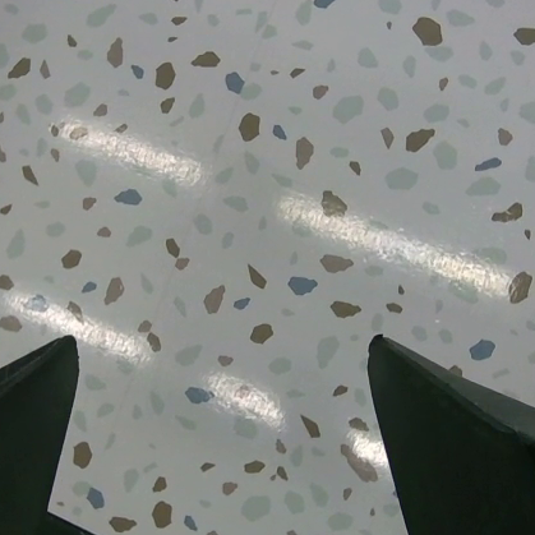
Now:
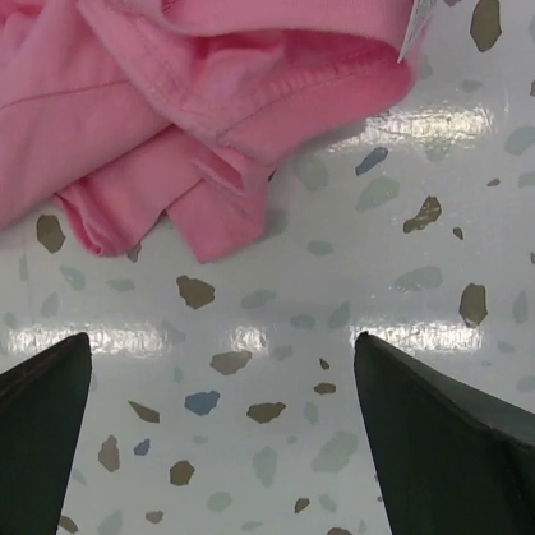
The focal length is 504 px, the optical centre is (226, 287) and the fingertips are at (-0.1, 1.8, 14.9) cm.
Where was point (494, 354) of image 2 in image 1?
[521, 328]
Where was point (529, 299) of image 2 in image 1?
out of view
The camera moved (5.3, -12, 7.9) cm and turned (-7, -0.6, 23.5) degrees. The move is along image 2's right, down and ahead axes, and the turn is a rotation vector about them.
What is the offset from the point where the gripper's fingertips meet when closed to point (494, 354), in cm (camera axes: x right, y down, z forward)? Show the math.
Match in image 1: (521, 328)
Lens distortion: small
With the camera's turn undone = (521, 328) rotated by (7, 0.6, -23.5) degrees = (511, 144)
Disparity in y = 144 - 354 = -210 px
Pixels from centre = 144 - 287 = -143 px
Depth = (focal length × move down - pixels from centre × move ahead) / disparity = (504 × (-12) - (-143) × 7.9) / (-210) = (-6048 - (-1129.7)) / (-210) = -4918.3 / (-210) = 23.4 cm
Right of the camera ≈ 12.6 cm
Down from the camera ≈ 3.1 cm
From the fingertips = (right, down, depth) - fingertips = (12.6, 3.1, 23.4) - (-0.1, 1.8, 14.9) = (12.7, 1.3, 8.5) cm
Between the fingers? no
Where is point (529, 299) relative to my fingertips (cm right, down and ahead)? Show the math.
Match in image 1: out of view, so can't triangulate
Depth by eye ≈ 22.3 cm
Right of the camera ≈ 13.6 cm
Down from the camera ≈ 0.5 cm
From the fingertips = (right, down, depth) - fingertips = (13.6, 0.5, 22.3) - (-0.1, 1.8, 14.9) = (13.7, -1.3, 7.4) cm
Between the fingers? no
